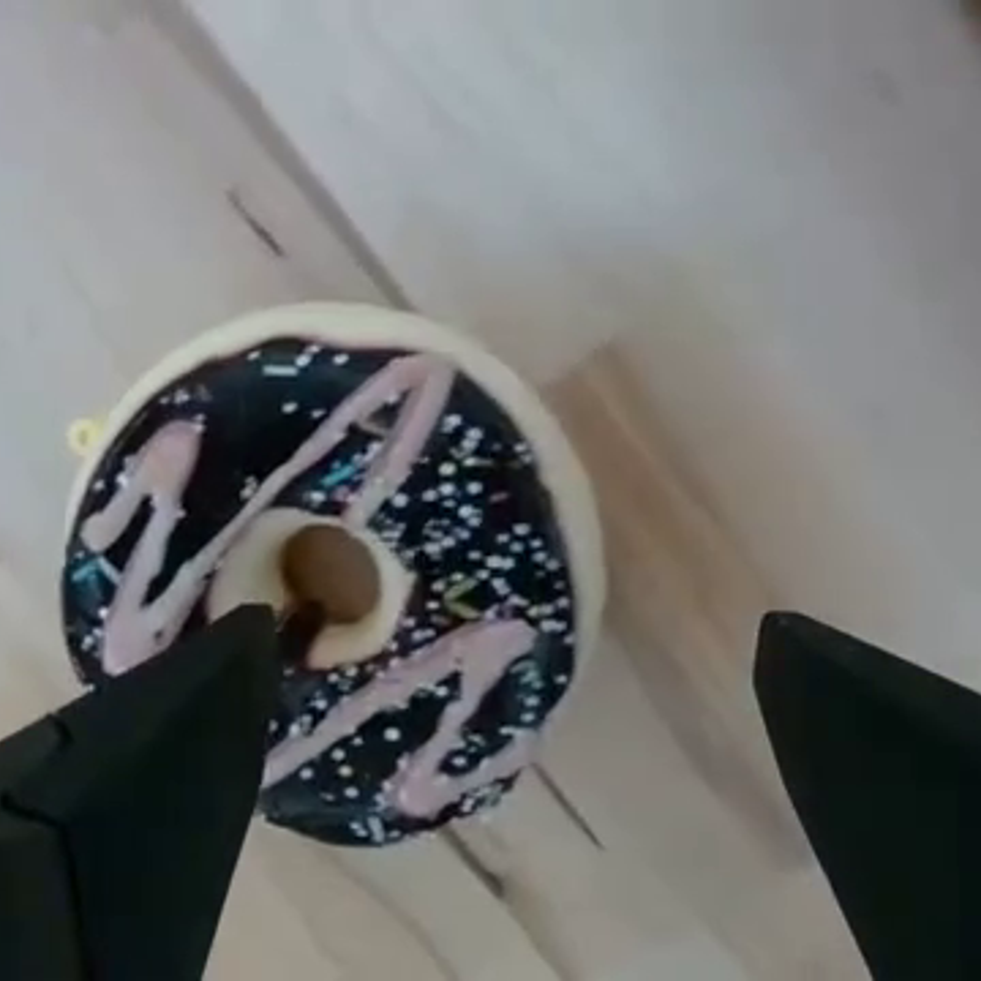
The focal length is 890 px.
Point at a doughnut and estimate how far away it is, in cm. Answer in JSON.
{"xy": [336, 478], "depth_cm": 11.8}
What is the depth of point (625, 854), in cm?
15.1
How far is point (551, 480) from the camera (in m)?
0.116
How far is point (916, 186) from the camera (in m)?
0.125
